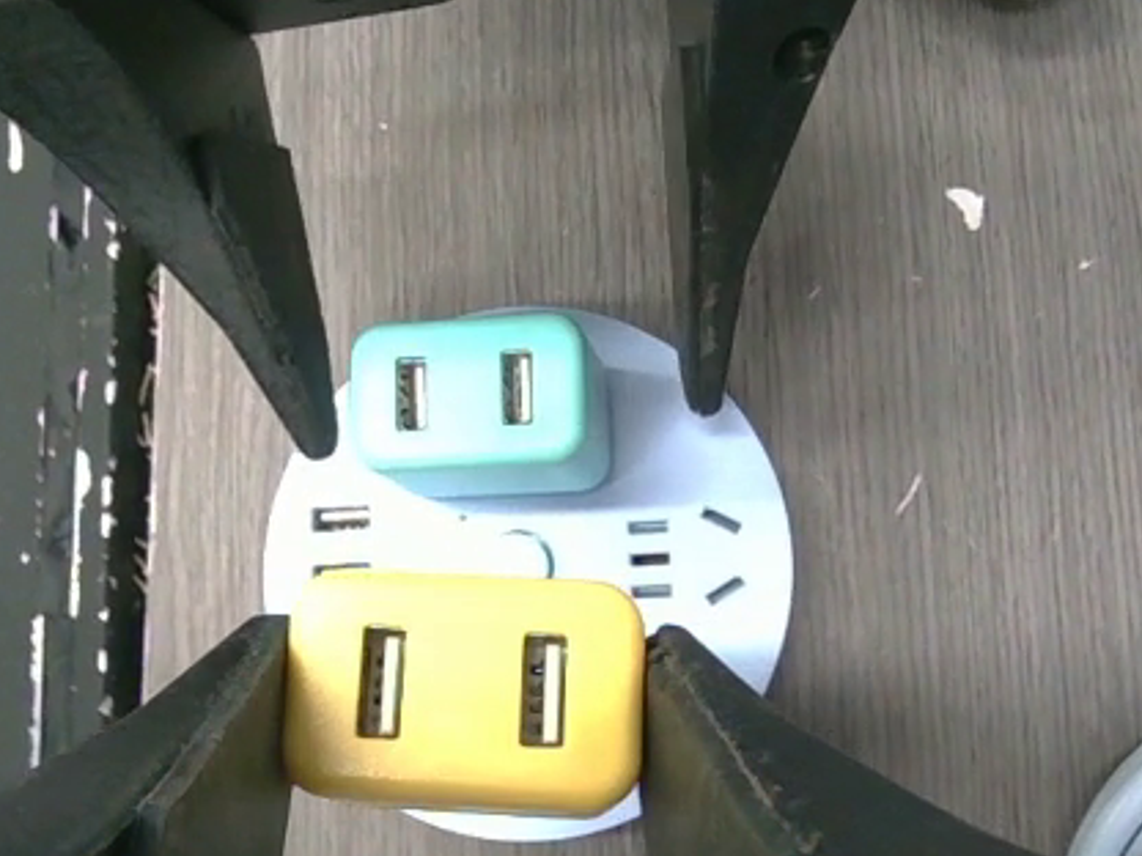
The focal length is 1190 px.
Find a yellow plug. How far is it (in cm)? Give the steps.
Position in the image: (462, 709)
Edges: (459, 808), (470, 578)
Size in the image = sqrt((470 - 459)^2 + (808 - 578)^2) = 230 px
True size: about 2.5 cm
Depth = focal length * true size / size in the image = 1190 * 2.5 / 230 = 12.9 cm
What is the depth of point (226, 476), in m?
0.286
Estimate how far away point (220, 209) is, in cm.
17.6
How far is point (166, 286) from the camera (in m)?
0.296
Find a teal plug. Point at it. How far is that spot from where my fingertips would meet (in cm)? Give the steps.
Where the fingertips would meet: at (460, 650), depth: about 14.9 cm
Teal plug: at (479, 407), depth: about 19.6 cm
Ahead = object depth - fingertip depth = 19.6 - 14.9 = 4.7 cm
Right of the fingertips: about 0.2 cm
Down from the fingertips: about -3.4 cm
Distance = sqrt(ahead^2 + right^2 + down^2) = sqrt(4.7^2 + 0.2^2 + (-3.4)^2) = 5.8 cm
